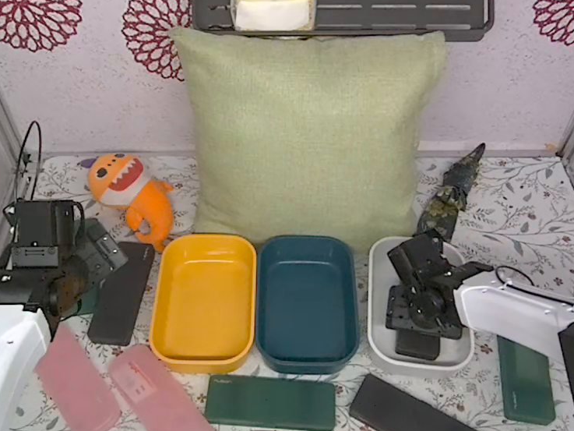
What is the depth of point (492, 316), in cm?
63.8
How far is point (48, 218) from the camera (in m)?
0.623
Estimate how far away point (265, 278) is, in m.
1.031
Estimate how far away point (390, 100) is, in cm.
87.8
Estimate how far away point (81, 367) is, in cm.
93.5
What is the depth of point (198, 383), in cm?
92.3
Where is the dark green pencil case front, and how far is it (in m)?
(297, 403), 0.892 m
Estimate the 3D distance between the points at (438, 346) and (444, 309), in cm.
25.1
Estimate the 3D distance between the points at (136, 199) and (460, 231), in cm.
62.1
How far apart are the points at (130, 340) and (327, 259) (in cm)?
36.1
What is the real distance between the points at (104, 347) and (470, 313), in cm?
59.2
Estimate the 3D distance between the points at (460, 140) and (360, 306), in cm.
53.0
